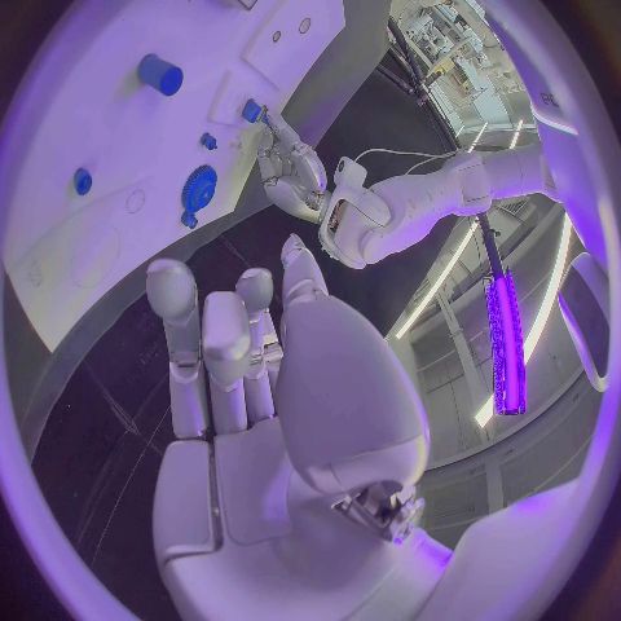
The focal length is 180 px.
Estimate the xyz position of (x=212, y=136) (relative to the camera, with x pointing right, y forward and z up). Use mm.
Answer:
(-117, 163, 178)

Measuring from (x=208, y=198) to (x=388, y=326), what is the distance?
3.975 ft

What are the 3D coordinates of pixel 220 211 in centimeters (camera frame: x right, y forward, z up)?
(-18.0, 32.7, 16.9)

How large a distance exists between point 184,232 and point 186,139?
0.145m

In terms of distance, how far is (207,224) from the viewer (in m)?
0.313

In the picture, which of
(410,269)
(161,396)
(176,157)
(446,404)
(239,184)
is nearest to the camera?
(176,157)

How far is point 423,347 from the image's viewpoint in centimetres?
242.9

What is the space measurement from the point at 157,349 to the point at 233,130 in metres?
0.721

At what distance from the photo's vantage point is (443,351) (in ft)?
6.709

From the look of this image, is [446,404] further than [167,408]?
Yes

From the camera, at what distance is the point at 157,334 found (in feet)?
1.893

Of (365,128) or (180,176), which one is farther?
(365,128)

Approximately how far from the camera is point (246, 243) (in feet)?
3.340

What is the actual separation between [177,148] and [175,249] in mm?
160

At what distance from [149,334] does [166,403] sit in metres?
0.236

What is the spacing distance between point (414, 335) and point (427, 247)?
204.9cm

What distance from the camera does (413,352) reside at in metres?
2.567

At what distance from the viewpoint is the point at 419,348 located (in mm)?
2488

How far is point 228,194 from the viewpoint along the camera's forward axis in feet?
1.009

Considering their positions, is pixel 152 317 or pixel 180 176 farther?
pixel 152 317

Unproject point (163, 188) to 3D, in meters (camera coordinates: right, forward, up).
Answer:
(-0.165, 0.147, 0.115)

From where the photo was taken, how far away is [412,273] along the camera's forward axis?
988 mm

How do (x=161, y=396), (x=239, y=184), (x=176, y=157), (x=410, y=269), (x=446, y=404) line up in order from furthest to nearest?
(x=446, y=404), (x=410, y=269), (x=161, y=396), (x=239, y=184), (x=176, y=157)
